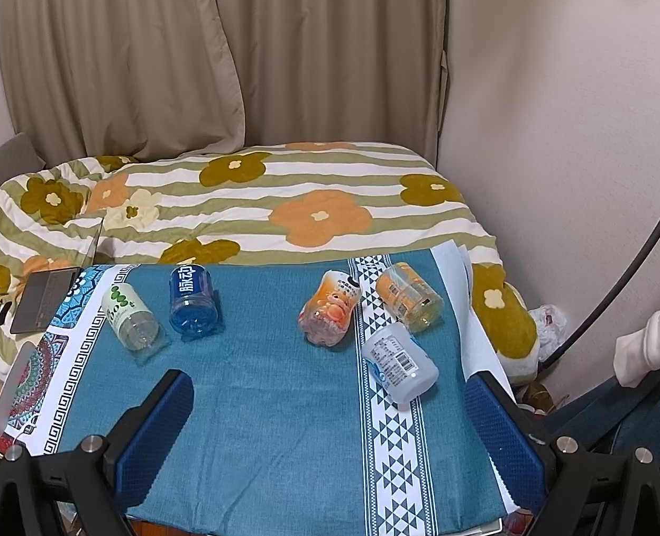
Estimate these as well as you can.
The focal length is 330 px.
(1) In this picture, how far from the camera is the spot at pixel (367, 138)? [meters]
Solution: 1.480 meters
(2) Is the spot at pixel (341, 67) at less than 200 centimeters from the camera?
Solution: yep
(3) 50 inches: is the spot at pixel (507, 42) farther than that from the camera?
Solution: nope
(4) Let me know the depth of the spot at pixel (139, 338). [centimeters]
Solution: 36.4 centimeters
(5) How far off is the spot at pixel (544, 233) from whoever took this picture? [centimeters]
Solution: 77.4 centimeters
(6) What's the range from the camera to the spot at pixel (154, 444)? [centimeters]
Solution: 7.4 centimeters
